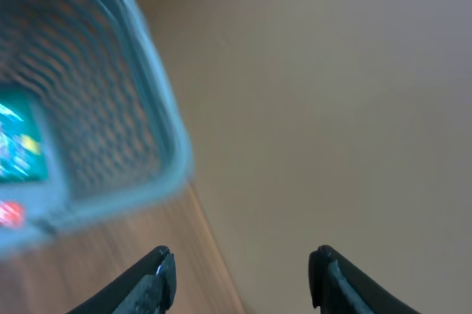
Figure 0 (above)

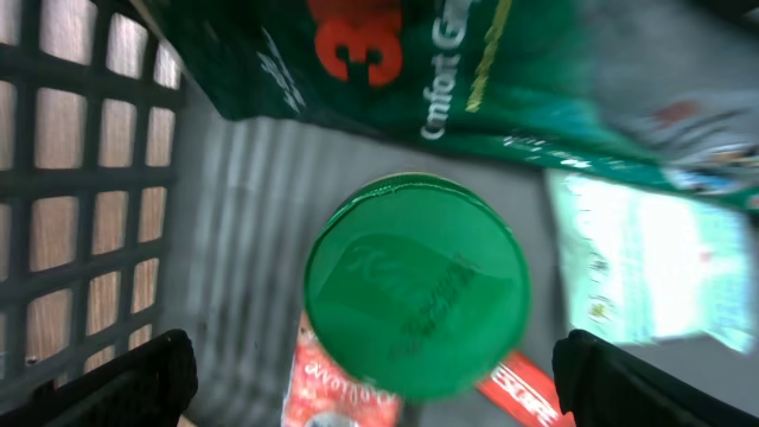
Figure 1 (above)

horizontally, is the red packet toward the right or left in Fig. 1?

Right.

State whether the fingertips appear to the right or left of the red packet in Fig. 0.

Right.

